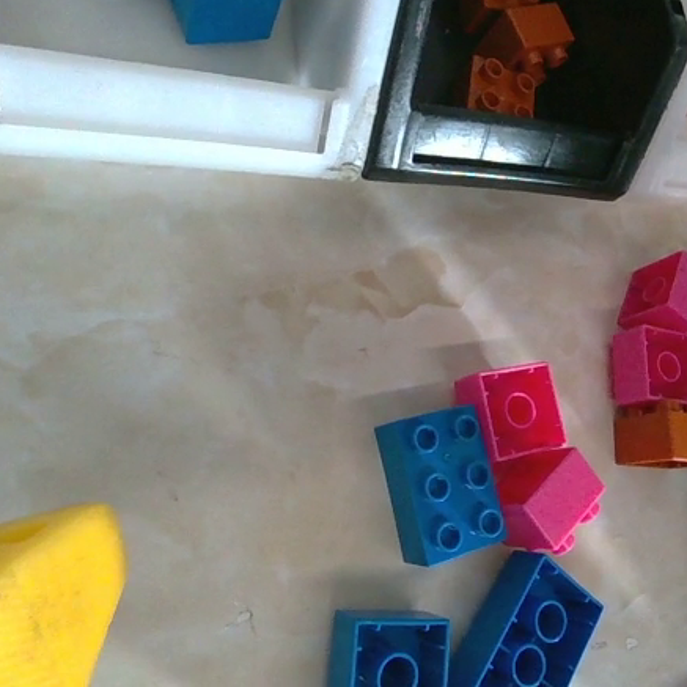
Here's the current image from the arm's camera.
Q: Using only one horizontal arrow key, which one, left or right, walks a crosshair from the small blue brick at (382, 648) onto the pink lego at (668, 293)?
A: right
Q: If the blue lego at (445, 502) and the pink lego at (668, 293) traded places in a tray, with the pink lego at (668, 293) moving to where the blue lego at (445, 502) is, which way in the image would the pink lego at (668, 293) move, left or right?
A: left
